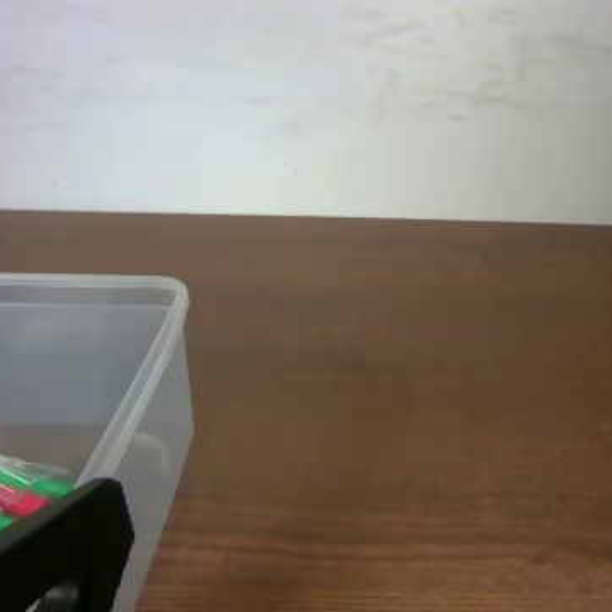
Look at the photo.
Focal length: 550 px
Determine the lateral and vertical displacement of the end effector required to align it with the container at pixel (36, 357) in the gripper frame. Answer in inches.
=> Go 7.8 in left and 3.3 in down.
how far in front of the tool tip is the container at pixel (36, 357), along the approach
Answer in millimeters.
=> 195 mm along the approach axis.
